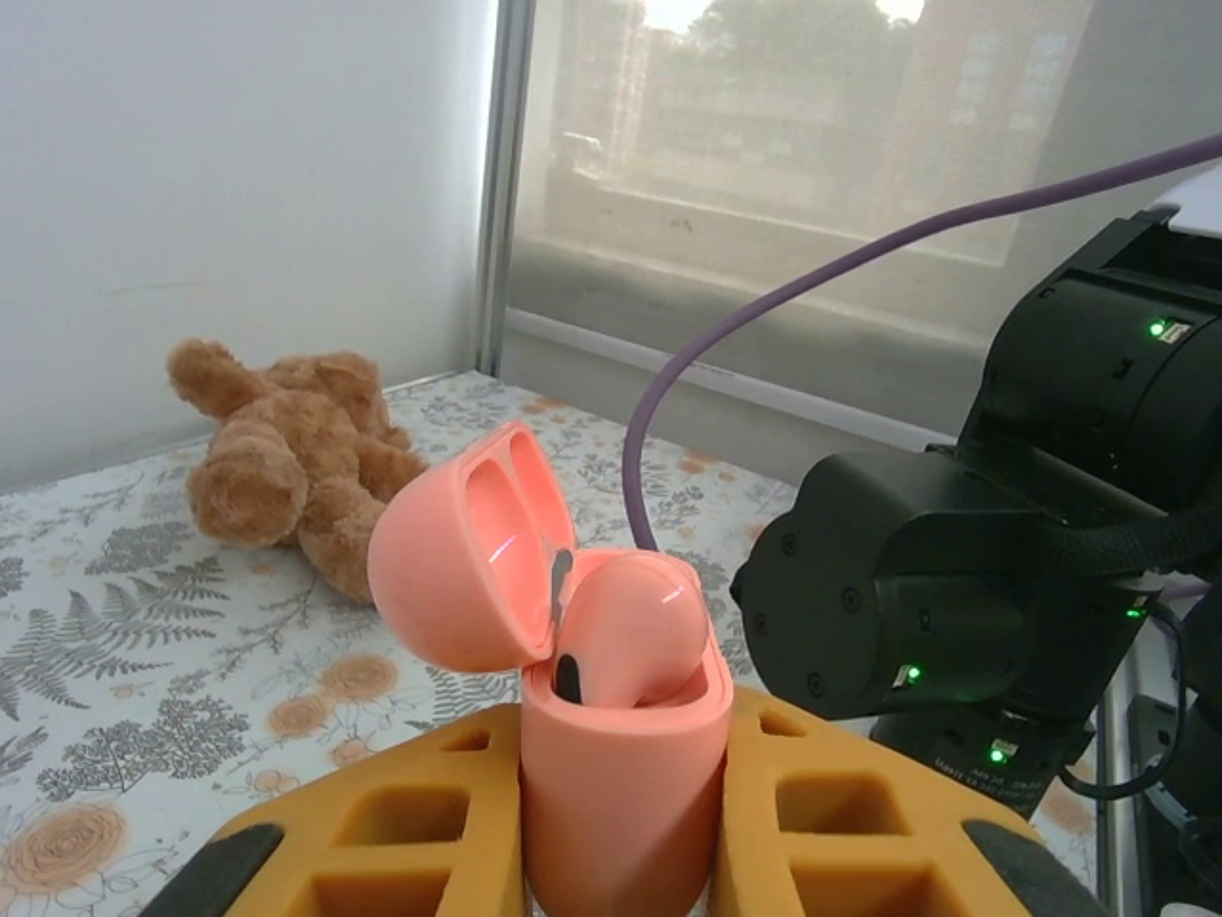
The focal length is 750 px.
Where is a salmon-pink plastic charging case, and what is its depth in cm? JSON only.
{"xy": [621, 784], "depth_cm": 6.7}
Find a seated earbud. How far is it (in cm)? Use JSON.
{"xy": [634, 625], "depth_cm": 7.3}
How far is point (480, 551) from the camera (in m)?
0.066
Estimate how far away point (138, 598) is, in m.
0.455
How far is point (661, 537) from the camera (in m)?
0.620
